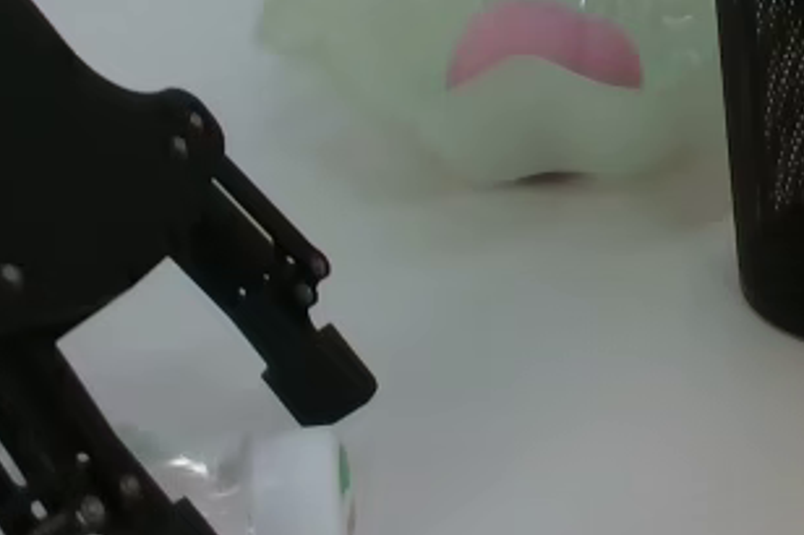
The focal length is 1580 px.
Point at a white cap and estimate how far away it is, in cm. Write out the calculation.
Location: (304, 499)
Endpoints: (251, 513), (350, 506)
Apparent span = sqrt((350 - 251)^2 + (513 - 506)^2) = 99 px
Physical span ≈ 1.9 cm
Distance = focal length * physical span / apparent span = 1580 * 1.9 / 99 = 30.3 cm
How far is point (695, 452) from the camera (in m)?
0.373
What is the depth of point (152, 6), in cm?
73.6
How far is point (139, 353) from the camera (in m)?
0.447
